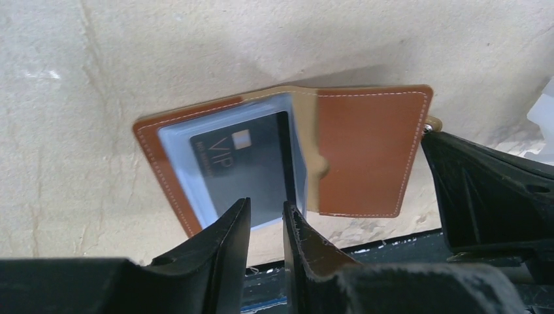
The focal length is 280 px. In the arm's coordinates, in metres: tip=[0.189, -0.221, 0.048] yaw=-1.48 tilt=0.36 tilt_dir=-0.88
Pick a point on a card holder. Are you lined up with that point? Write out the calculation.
Card holder: at (343, 139)
Spot straight below the gripper: (252, 170)
Offset right in the image: about 0.051 m
Offset up in the image: about 0.021 m
Image right, in the arm's axes = (cos(yaw), sin(yaw)) = (cos(-1.48), sin(-1.48)) = (0.091, -0.996)
Image up, in the arm's axes = (-sin(yaw), cos(yaw)) = (0.996, 0.091)
Move = offset right * image right + offset up * image up = 0.051 * (0.091, -0.996) + 0.021 * (0.996, 0.091) = (0.026, -0.049) m
Goal = tip + move = (0.189, -0.221) + (0.026, -0.049) = (0.215, -0.270) m
Length of the move = sqrt(0.026^2 + (-0.049)^2) = 0.055 m
Lined up (within 0.02 m)? 0.055 >= 0.02, so no
